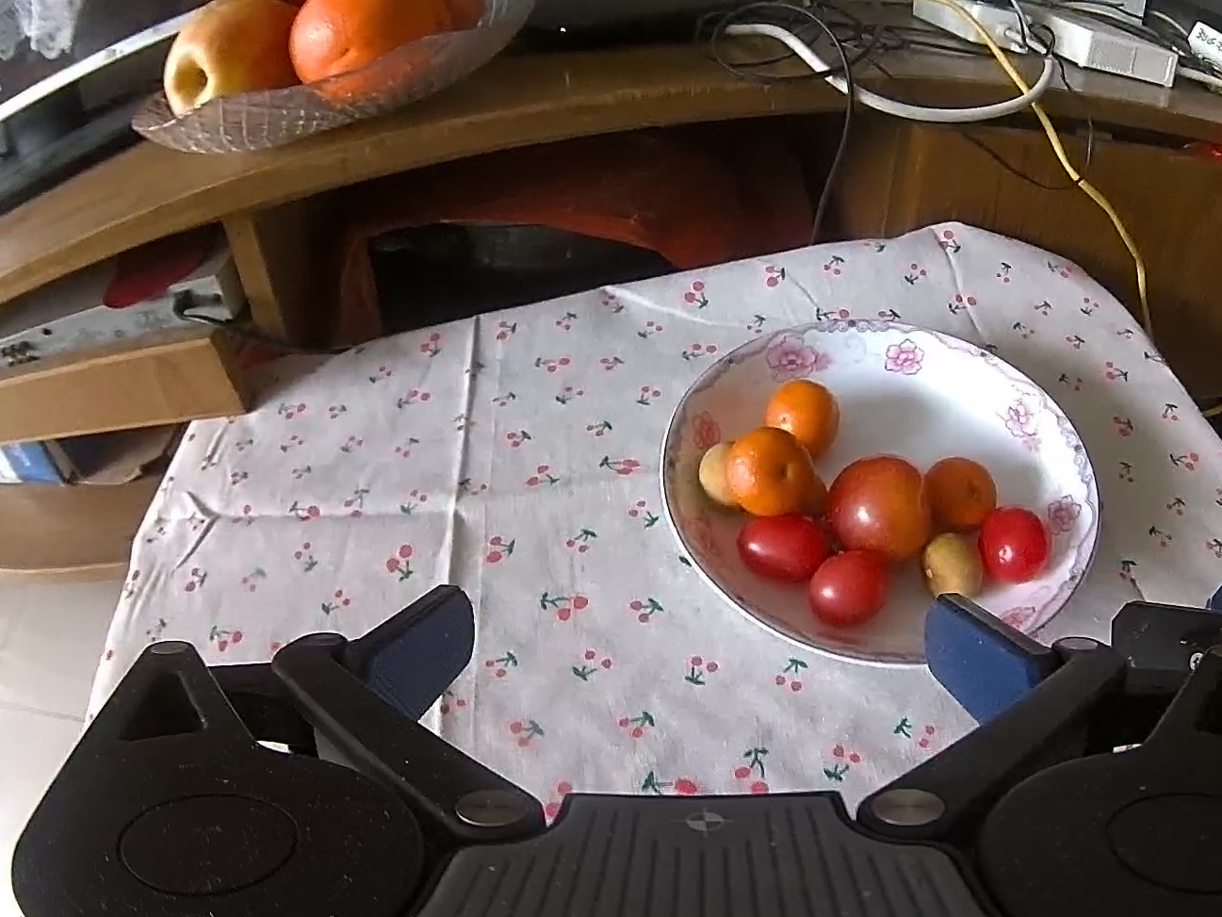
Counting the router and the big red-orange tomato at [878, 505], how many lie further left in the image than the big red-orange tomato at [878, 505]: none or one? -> one
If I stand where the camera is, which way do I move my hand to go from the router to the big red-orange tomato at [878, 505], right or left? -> right
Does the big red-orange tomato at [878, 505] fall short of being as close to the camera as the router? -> no
